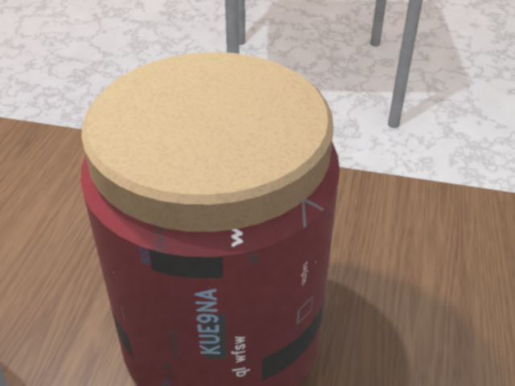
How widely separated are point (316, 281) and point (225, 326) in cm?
3.7

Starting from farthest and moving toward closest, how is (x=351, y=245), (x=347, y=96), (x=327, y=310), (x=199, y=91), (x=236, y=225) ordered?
(x=347, y=96)
(x=351, y=245)
(x=327, y=310)
(x=199, y=91)
(x=236, y=225)

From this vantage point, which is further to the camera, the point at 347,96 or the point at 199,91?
the point at 347,96

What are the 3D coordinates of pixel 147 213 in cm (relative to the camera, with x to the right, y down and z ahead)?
(-3.2, 0.6, 18.9)

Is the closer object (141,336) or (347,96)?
(141,336)

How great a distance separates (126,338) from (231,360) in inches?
1.71

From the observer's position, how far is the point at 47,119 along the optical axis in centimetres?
156.1

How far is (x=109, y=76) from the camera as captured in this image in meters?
1.701

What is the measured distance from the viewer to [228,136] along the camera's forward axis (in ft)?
0.661

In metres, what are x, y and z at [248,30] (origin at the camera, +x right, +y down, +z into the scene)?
(-0.027, -0.475, 1.886)

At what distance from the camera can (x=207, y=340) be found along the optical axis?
220mm

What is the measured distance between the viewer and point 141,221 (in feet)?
0.640

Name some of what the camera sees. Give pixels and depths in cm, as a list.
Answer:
- jar (212,218): 18.5 cm

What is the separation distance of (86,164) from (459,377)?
7.05 inches

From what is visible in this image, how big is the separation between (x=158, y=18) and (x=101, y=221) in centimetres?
183.4

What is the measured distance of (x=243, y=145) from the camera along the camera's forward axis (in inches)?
7.79

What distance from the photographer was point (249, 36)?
185.9 cm

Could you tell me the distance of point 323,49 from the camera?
1807 millimetres
